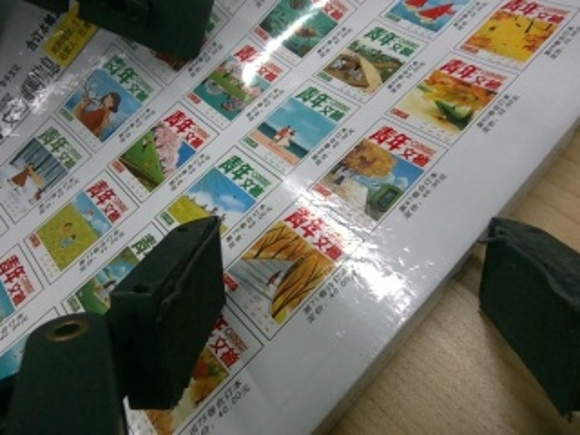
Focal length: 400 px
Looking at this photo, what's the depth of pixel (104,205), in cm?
12.7
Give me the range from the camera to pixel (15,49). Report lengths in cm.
19.0
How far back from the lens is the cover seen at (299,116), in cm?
13.3
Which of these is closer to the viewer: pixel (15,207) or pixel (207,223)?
pixel (207,223)
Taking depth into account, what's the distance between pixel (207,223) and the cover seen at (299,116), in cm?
6.1
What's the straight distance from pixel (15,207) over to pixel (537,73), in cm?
17.7
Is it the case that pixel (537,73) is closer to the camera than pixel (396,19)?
yes
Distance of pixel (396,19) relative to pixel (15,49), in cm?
17.2
